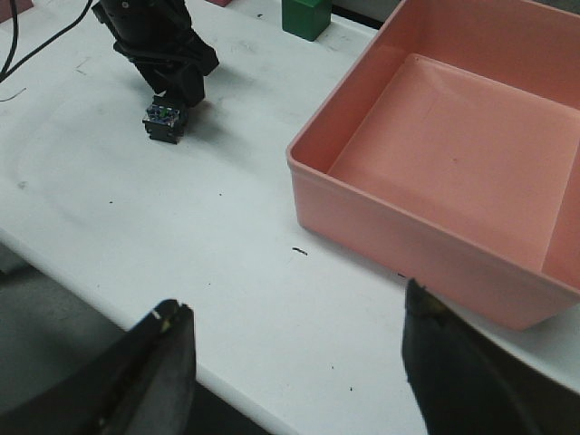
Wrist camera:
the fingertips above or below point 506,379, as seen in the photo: above
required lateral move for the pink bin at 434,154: right
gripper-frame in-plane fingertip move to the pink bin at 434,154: right 15.1 cm, down 4.4 cm
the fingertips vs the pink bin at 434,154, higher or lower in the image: lower
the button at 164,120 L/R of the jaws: left
